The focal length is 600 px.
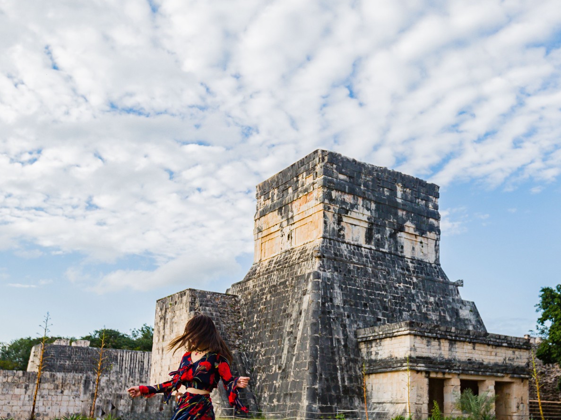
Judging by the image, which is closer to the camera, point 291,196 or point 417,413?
point 417,413

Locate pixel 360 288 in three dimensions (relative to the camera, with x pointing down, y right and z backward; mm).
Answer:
(2412, 2481, -18346)

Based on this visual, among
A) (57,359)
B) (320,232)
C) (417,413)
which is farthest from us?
(57,359)

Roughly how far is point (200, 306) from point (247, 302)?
164 cm

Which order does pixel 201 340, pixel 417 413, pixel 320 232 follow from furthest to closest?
pixel 320 232
pixel 417 413
pixel 201 340

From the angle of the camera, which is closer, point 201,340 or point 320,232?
point 201,340

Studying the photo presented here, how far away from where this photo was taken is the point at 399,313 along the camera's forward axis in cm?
1878

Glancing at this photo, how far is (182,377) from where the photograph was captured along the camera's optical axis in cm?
388

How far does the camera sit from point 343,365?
53.0 feet

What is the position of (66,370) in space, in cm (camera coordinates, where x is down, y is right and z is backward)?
(596, -784, -2279)

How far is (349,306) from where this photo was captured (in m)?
17.7

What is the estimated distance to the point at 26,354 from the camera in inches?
1712

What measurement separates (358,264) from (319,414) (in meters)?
5.36

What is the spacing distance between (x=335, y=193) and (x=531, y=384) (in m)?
12.2

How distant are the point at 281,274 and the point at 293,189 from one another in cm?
293

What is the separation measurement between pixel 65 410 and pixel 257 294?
22.9ft

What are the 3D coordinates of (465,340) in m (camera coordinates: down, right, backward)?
(3.46, 4.87, -15.42)

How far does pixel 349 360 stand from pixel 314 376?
133cm

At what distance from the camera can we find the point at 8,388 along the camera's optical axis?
569 inches

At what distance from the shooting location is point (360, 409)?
618 inches

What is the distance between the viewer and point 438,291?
811 inches

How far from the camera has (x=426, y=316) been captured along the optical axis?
19.5 metres
